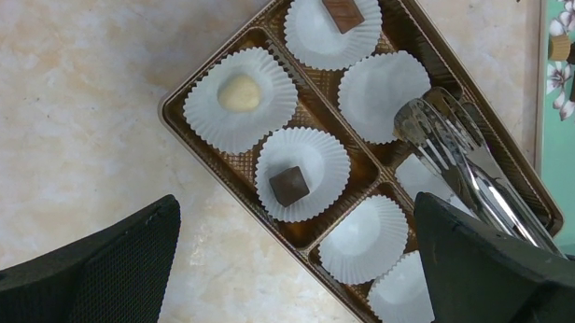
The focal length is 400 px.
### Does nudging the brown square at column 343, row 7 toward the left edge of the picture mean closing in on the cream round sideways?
yes

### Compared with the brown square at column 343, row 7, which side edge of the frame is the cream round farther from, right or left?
right

